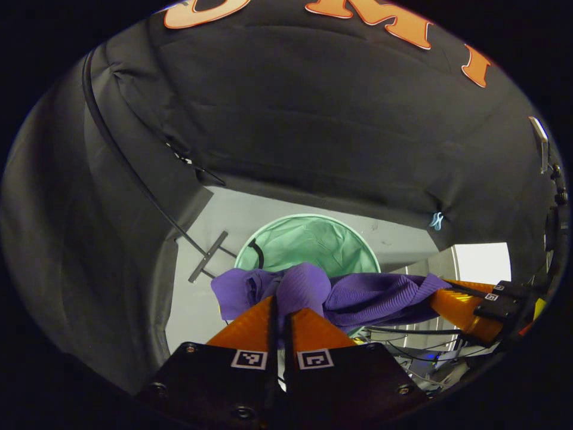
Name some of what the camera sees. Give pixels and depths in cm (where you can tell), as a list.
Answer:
- purple garment (319, 292)
- laundry hamper (313, 242): 57.8 cm
- light grey floor (236, 218): 92.8 cm

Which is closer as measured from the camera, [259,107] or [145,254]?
[259,107]

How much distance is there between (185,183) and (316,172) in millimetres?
629

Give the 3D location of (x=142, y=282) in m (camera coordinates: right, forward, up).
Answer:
(-0.667, 0.646, -0.355)

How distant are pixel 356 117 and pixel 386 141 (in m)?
0.142

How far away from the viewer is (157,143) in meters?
0.611

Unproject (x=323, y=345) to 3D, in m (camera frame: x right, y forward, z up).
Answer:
(0.018, 0.070, -0.071)

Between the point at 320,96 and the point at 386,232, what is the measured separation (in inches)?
35.97

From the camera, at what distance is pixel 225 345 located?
0.217 feet

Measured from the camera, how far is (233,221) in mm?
920

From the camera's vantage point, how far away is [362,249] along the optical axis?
17.77 inches

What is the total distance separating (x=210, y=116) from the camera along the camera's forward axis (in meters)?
0.552

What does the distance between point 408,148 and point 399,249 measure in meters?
0.711

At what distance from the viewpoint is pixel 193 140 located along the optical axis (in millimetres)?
667

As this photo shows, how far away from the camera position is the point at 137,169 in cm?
55.6

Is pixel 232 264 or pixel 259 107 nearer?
pixel 259 107

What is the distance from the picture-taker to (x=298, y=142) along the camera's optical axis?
2.048 feet
